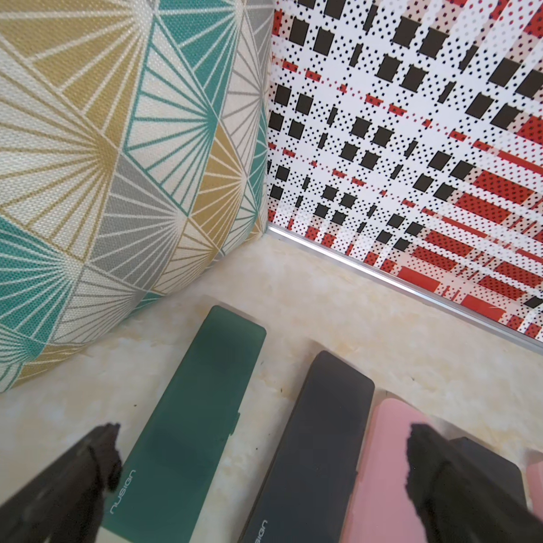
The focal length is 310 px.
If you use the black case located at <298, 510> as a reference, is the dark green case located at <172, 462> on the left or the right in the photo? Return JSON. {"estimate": "left"}
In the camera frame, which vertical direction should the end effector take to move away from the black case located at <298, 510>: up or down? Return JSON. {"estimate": "up"}
